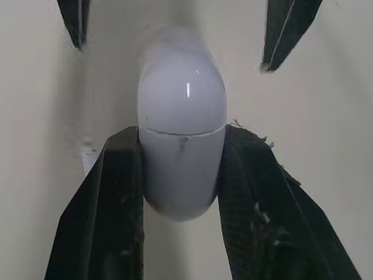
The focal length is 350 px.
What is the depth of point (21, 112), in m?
0.185
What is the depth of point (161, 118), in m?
0.074
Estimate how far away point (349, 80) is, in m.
0.189
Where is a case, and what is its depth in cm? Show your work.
Pixel: (180, 124)
Edges: (138, 124), (226, 124)
Apparent size = 226 - 138 = 88 px
Actual size ≈ 1.9 cm
Depth = focal length × actual size / apparent size = 350 × 1.9 / 88 = 7.6 cm
